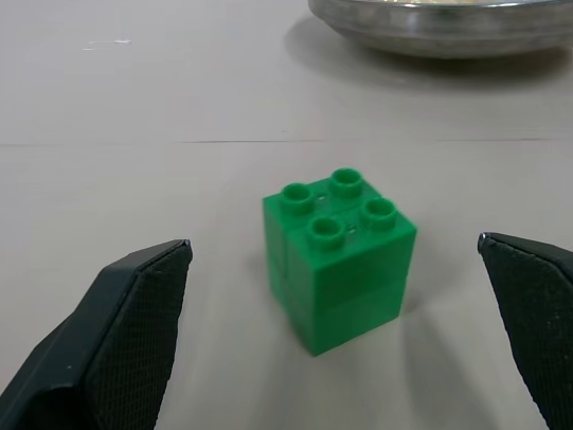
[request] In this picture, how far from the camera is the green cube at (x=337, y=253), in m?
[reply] It's 0.108 m away.
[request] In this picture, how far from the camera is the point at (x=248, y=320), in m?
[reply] It's 0.137 m away.
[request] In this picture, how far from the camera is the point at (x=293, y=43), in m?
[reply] It's 0.335 m away.
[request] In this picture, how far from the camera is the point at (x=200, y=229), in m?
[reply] It's 0.170 m away.
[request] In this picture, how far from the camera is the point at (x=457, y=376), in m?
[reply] It's 0.119 m away.
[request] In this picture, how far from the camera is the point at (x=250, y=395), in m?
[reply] It's 0.116 m away.
